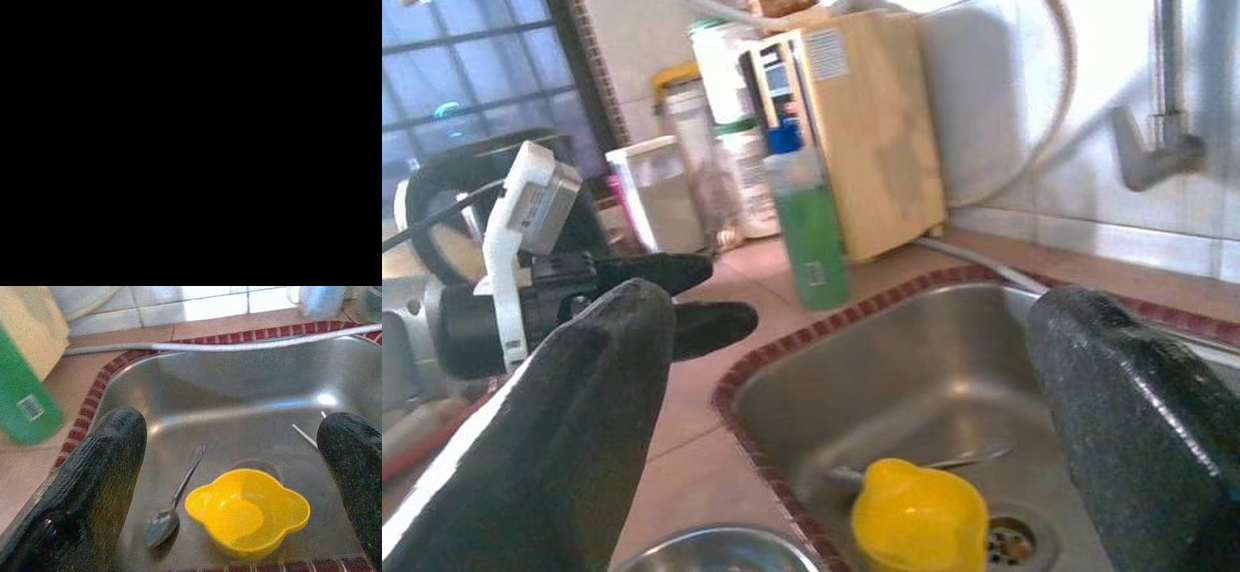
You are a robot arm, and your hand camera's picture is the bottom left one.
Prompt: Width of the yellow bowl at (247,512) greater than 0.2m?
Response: No

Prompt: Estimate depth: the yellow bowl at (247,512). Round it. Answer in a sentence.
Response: I'd estimate 0.37m.

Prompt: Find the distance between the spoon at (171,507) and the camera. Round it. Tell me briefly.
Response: Roughly 0.41m.

